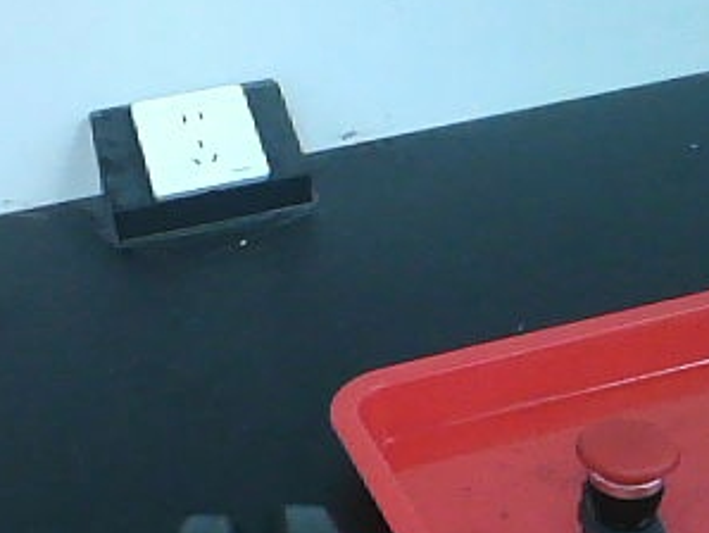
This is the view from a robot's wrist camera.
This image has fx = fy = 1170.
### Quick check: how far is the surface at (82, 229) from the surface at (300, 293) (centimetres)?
20.4 centimetres or so.

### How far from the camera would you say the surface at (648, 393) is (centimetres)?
The surface at (648, 393) sits about 62.4 centimetres away.

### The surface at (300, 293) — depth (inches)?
The camera is 29.4 inches from the surface at (300, 293).

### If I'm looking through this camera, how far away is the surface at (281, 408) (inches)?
About 25.1 inches.

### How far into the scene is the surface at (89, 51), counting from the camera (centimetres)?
The camera is 85.5 centimetres from the surface at (89, 51).

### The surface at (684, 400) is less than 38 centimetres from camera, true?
no

